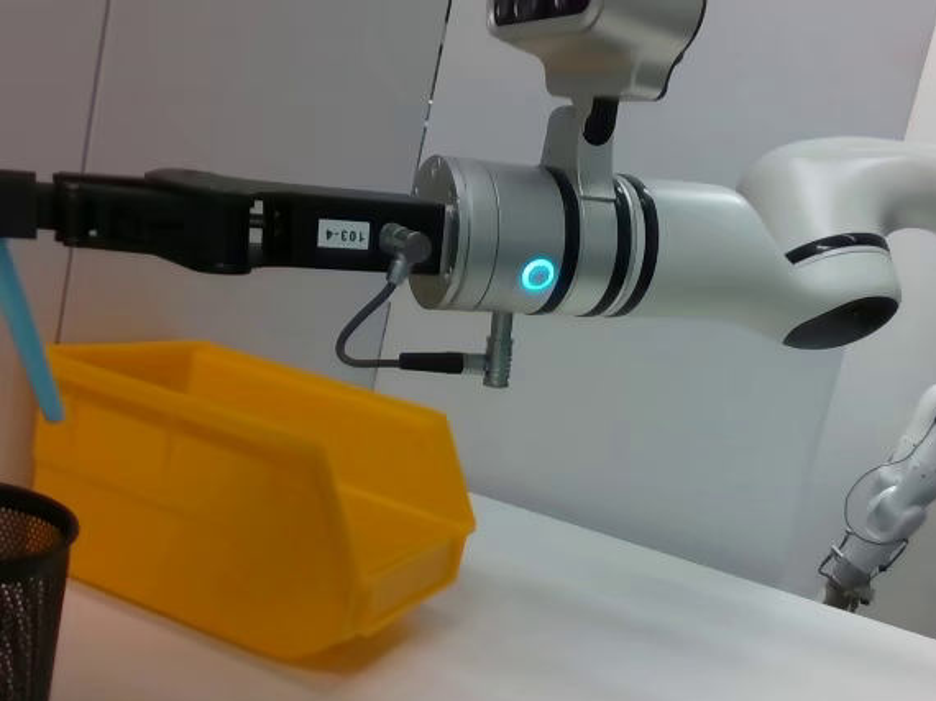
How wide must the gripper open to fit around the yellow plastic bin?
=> 23.6cm
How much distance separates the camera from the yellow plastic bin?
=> 47.9cm
